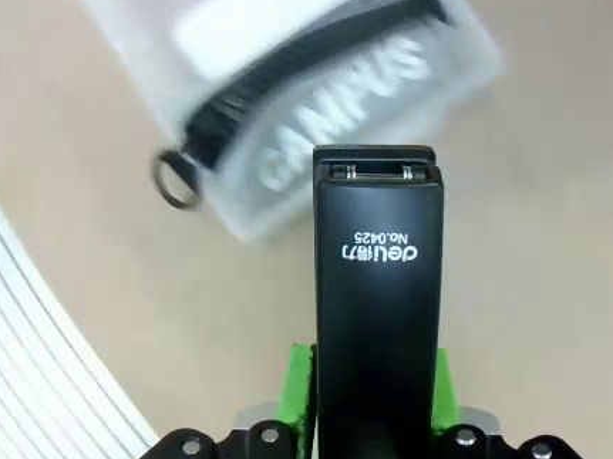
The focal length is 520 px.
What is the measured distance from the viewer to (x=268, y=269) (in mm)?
399

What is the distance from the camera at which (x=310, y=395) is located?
141mm

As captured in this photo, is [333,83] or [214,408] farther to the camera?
[214,408]

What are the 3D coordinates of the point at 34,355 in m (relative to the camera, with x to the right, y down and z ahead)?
(-0.332, 0.153, 0.553)

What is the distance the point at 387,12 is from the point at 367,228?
212 mm

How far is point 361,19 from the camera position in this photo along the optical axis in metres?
0.285

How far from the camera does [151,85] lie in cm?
39.1

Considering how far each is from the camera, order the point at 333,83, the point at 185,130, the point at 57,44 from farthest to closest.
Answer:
the point at 57,44 → the point at 333,83 → the point at 185,130

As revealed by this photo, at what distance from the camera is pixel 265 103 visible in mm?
288

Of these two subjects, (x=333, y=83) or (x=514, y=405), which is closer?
(x=333, y=83)

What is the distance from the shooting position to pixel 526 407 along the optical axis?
0.405 m

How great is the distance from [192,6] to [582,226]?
373 mm

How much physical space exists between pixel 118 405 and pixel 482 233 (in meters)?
0.447

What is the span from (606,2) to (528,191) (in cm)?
19.8

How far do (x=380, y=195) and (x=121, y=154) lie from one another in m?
0.326

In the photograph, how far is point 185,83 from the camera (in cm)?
38.8

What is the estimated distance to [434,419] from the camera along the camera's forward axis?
129 mm

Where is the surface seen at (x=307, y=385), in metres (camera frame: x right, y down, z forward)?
(0.000, 0.045, 0.143)

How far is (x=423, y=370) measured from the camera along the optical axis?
12.4 cm

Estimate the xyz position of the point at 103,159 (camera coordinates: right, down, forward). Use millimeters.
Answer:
(-166, -56, 395)

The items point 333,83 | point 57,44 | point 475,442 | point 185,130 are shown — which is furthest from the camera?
point 57,44

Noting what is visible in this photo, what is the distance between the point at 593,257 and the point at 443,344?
15.3 cm

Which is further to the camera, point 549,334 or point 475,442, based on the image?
point 549,334
